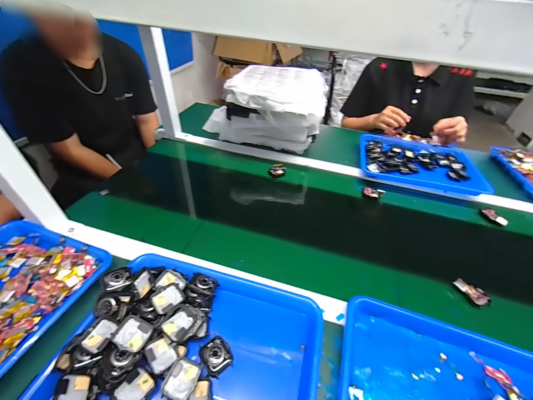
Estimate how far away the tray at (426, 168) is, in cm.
75.6
